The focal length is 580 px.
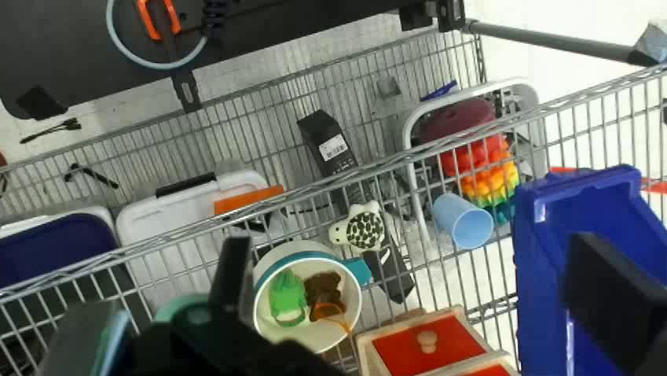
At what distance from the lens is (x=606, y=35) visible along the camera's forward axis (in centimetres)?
158.0

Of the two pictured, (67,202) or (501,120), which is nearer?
(501,120)

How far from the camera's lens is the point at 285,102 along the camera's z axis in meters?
1.326

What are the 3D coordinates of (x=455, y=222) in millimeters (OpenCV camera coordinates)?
(143, 40, 686)

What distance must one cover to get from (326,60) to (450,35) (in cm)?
30.1

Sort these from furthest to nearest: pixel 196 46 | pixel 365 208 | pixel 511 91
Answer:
pixel 511 91 > pixel 365 208 > pixel 196 46

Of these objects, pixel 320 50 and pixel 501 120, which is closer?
pixel 501 120

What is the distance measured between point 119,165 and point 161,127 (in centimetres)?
13.2

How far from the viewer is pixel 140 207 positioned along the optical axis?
3.634ft

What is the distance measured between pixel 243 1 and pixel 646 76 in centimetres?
54.5

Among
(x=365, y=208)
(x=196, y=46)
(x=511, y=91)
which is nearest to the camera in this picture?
(x=196, y=46)

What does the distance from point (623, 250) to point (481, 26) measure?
0.721 meters

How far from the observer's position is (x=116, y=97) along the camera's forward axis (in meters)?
1.271

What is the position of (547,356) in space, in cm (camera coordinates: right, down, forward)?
(26.3, 20.7, 71.8)

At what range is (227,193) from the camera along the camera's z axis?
1.127 meters

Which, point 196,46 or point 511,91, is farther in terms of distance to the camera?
point 511,91

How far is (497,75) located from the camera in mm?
1492

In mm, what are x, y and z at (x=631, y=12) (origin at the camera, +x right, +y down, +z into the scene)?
(791, -466, 1581)

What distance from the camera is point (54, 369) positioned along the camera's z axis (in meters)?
0.096

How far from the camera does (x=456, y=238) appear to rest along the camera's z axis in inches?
27.03

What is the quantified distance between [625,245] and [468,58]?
0.795 meters

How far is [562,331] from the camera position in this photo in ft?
2.201

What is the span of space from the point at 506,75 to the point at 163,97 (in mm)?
859
